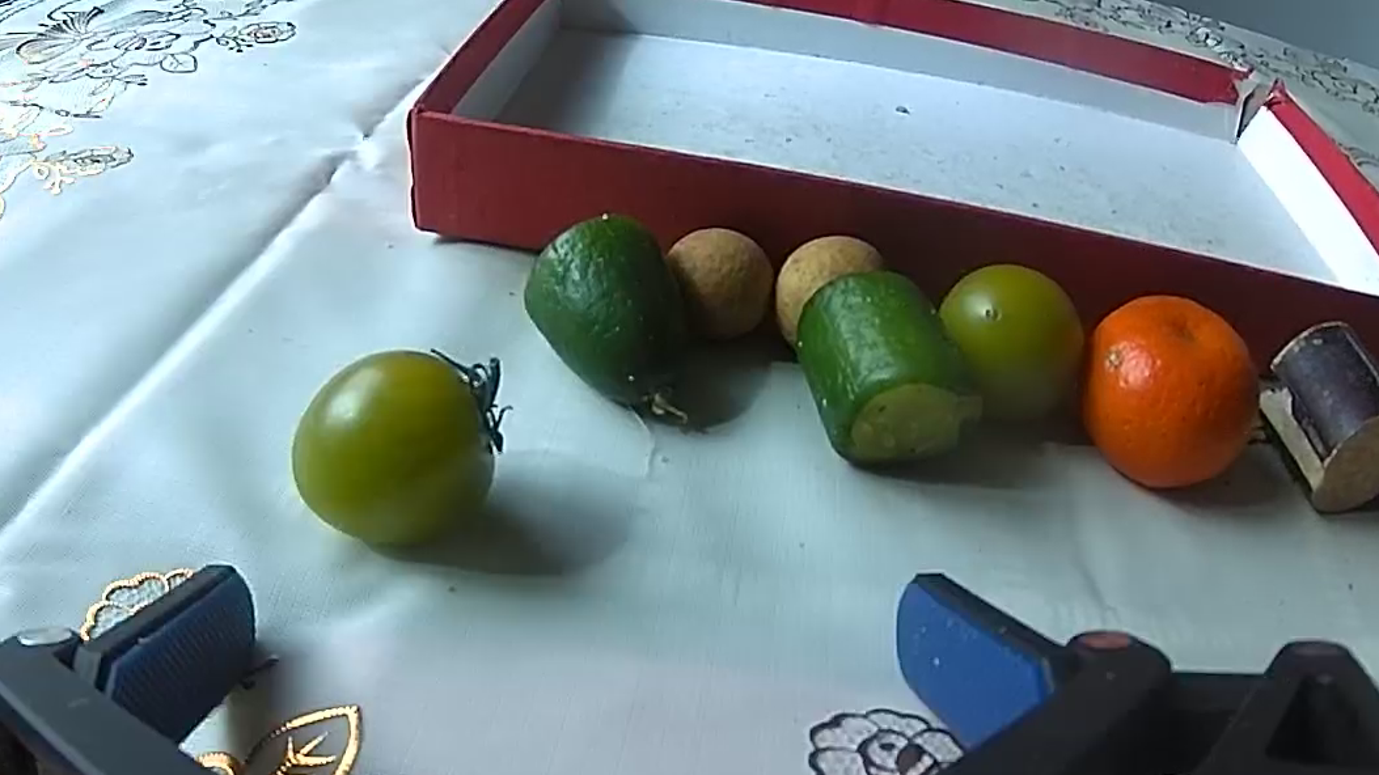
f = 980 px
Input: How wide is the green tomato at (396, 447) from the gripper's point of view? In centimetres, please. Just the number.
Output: 3.4
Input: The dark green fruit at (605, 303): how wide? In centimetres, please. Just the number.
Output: 2.7
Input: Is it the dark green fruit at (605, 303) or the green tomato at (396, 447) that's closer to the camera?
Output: green tomato
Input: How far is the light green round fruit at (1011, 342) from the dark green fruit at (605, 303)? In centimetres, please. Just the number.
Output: 8.5
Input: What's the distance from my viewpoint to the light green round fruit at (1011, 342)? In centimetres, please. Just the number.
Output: 18.8
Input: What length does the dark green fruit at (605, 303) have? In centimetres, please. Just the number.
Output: 4.5
